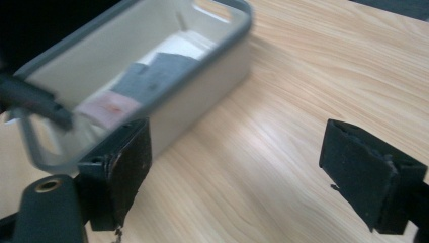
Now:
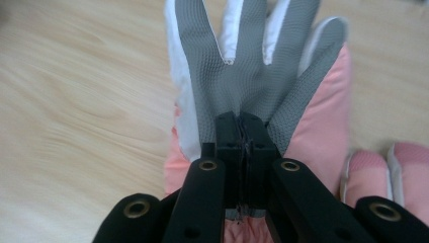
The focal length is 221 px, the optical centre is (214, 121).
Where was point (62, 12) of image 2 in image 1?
[295, 77]
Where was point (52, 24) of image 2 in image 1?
[288, 88]
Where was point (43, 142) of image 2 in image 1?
[294, 205]
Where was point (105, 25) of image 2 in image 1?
[341, 98]
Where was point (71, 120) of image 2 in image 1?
[319, 191]
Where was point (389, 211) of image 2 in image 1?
on the gripper
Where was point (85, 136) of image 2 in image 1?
[336, 212]
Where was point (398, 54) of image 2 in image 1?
out of view
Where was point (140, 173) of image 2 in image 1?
out of view
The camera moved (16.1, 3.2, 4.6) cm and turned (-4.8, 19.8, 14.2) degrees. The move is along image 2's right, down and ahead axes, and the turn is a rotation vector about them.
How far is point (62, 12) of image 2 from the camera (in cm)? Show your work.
Match in image 1: (295, 77)
Lens distortion: small
Without the rotation = (295, 77) rotated by (4.8, -19.8, -14.2) degrees = (202, 51)
Parallax in x = 202 - 62 = 140 px
Pixels from centre = 202 - 214 = -12 px
Depth = (focal length * move right - pixels from centre * move ahead) / parallax = (221 * 16.1 - (-12) * 4.6) / 140 = (3558.1 - (-55.2)) / 140 = 3613.3 / 140 = 25.8 cm
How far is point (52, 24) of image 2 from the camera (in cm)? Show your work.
Match in image 1: (288, 88)
Lens distortion: small
Without the rotation = (288, 88) rotated by (4.8, -19.8, -14.2) degrees = (198, 63)
Parallax in x = 198 - 52 = 146 px
Pixels from centre = 198 - 214 = -16 px
Depth = (focal length * move right - pixels from centre * move ahead) / parallax = (221 * 16.1 - (-16) * 4.6) / 146 = (3558.1 - (-73.6)) / 146 = 3631.7 / 146 = 24.9 cm
